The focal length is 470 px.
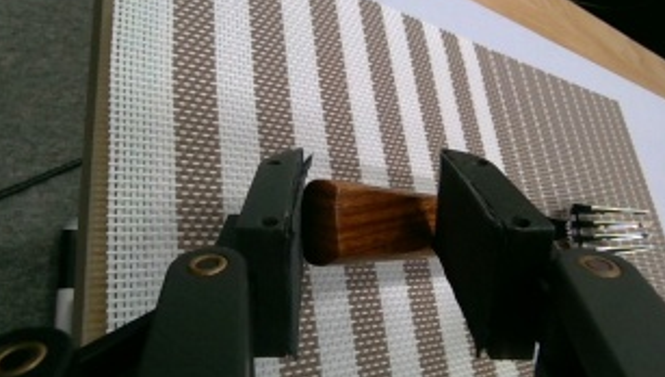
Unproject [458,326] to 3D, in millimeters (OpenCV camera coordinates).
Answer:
(39, 43, 150)

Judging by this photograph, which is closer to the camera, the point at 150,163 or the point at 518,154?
the point at 150,163

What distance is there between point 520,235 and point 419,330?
7.6 cm

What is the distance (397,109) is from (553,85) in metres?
0.129

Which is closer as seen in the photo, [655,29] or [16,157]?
[16,157]

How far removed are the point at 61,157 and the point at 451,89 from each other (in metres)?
0.719

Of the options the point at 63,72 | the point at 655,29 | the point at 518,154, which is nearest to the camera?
the point at 518,154

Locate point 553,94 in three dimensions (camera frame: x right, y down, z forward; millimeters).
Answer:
(116, -49, 243)

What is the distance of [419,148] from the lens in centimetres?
16.5

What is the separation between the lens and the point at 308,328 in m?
0.119

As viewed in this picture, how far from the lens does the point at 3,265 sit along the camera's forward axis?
646mm

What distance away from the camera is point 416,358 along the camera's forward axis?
0.447 ft

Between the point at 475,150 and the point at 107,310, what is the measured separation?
142 millimetres

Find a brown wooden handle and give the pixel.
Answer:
[364, 222]

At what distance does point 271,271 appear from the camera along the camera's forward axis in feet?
0.238

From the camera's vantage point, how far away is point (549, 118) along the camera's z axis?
23.3 centimetres

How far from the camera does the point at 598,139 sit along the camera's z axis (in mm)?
261

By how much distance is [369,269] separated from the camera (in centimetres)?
13.6
